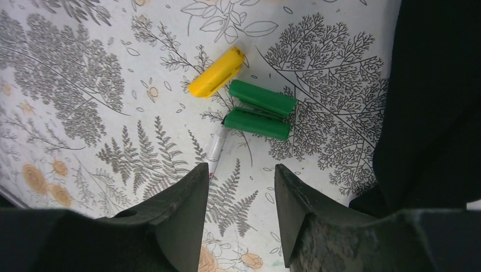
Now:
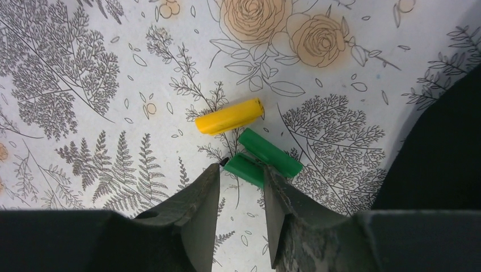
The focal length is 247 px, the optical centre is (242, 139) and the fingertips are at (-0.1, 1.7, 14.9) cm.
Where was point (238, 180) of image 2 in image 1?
[244, 136]
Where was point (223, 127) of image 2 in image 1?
[213, 85]
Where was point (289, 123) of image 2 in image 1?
[273, 62]
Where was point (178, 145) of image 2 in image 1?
[184, 118]
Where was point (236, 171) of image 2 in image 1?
[240, 126]
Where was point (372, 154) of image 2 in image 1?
[368, 65]
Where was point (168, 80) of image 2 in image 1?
[159, 61]
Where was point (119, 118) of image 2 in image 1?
[133, 110]
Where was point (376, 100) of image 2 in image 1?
[352, 5]
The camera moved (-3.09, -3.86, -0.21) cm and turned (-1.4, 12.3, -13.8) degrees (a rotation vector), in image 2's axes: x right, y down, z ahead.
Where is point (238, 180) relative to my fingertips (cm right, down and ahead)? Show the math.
In image 1: (244, 136)
Lens distortion: small
With the camera's turn undone = (244, 136) rotated by (1.4, -12.3, 13.8) degrees = (192, 124)
Disparity in y = 124 - 180 = -56 px
Pixels from centre = 124 - 139 = -15 px
Depth = (focal length · move down - pixels from centre · move ahead) / disparity = (247 · (-3.86) - (-15) · (-0.21)) / (-56) = (-953.42 - 3.15) / (-56) = -956.57 / (-56) = 17.1 cm
Right of the camera = (x - centre x) · depth / focal length = (238 - 242) · 17.1 / 247 = -0.3 cm
Down from the camera = (y - centre y) · depth / focal length = (180 - 139) · 17.1 / 247 = 2.8 cm
From the fingertips = (right, down, depth) - fingertips = (-0.3, 2.8, 17.1) - (-0.1, 1.7, 14.9) = (-0.2, 1.1, 2.2) cm
Between the fingers? no
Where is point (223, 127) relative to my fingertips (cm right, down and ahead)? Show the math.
In image 1: (213, 85)
Lens distortion: small
With the camera's turn undone = (213, 85) rotated by (1.4, -12.3, 13.8) degrees = (173, 64)
Disparity in y = 64 - 127 = -63 px
Pixels from centre = 64 - 139 = -75 px
Depth = (focal length · move down - pixels from centre · move ahead) / disparity = (247 · (-3.86) - (-75) · (-0.21)) / (-63) = (-953.42 - 15.75) / (-63) = -969.17 / (-63) = 15.4 cm
Right of the camera = (x - centre x) · depth / focal length = (223 - 242) · 15.4 / 247 = -1.2 cm
Down from the camera = (y - centre y) · depth / focal length = (127 - 139) · 15.4 / 247 = -0.7 cm
From the fingertips = (right, down, depth) - fingertips = (-1.2, -0.7, 15.4) - (-0.1, 1.7, 14.9) = (-1.1, -2.4, 0.5) cm
Between the fingers? no
